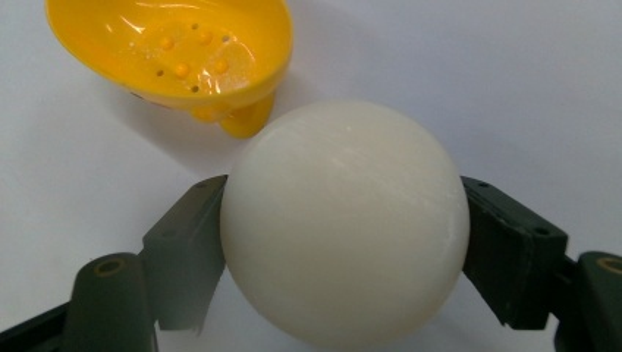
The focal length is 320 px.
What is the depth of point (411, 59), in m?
0.174
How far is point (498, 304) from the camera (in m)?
0.075
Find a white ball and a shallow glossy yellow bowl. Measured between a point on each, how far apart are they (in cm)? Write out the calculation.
White ball: pixel (344, 213), depth ≈ 7.4 cm
Shallow glossy yellow bowl: pixel (195, 53), depth ≈ 16.3 cm
Offset in the image plane ≈ 9.8 cm
Depth offset = 16.3 - 7.4 = 8.9 cm
Total distance = sqrt(offset in the image plane^2 + depth offset^2) = sqrt(9.8^2 + 8.9^2) = 13.2 cm
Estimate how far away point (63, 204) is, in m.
0.183
